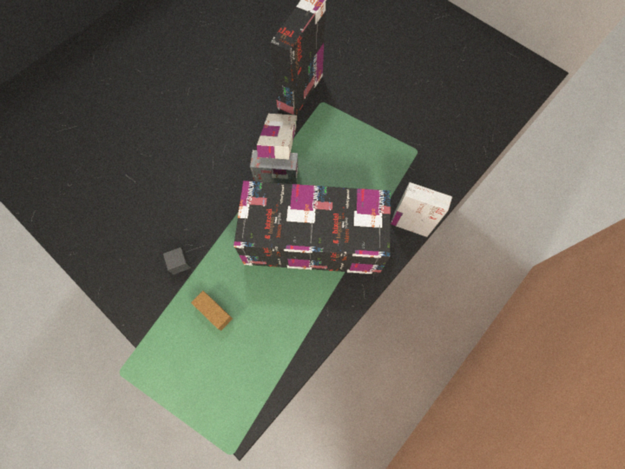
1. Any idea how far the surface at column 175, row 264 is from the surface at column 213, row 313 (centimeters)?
~11 cm
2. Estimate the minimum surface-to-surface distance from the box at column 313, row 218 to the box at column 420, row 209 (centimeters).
~2 cm
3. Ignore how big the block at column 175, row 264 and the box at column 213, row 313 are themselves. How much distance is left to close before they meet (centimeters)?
~6 cm
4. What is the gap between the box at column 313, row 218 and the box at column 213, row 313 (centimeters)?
~8 cm
